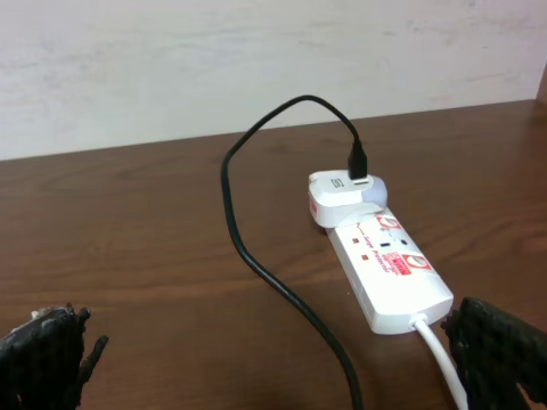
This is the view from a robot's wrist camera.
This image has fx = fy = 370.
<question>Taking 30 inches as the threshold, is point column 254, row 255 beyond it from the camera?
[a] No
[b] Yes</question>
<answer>[a] No</answer>
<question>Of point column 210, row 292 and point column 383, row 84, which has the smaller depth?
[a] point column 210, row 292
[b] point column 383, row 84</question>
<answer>[a] point column 210, row 292</answer>
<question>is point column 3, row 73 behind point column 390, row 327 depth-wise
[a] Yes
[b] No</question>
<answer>[a] Yes</answer>
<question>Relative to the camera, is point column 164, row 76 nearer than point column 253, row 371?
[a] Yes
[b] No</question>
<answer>[b] No</answer>
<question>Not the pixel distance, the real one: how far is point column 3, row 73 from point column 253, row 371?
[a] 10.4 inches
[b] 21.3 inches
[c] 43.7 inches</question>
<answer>[b] 21.3 inches</answer>
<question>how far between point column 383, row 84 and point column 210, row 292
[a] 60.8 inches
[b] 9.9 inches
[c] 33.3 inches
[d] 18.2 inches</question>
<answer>[d] 18.2 inches</answer>
